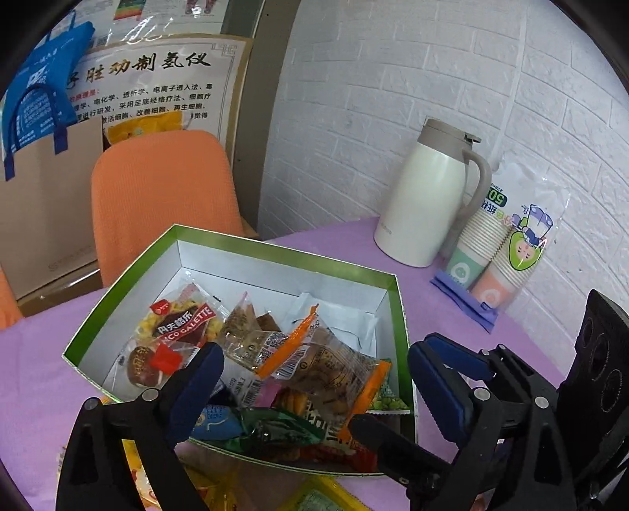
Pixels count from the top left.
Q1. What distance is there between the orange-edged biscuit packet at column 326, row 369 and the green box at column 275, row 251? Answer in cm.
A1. 15.9

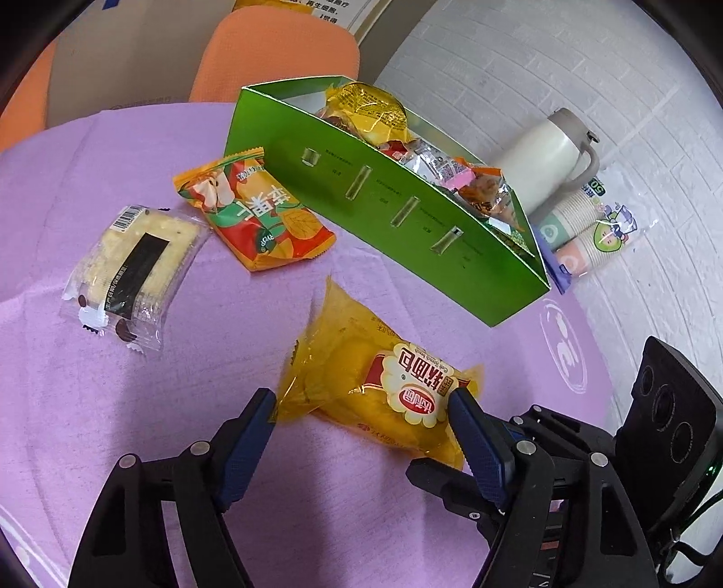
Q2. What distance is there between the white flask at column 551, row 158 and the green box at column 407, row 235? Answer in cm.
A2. 41.4

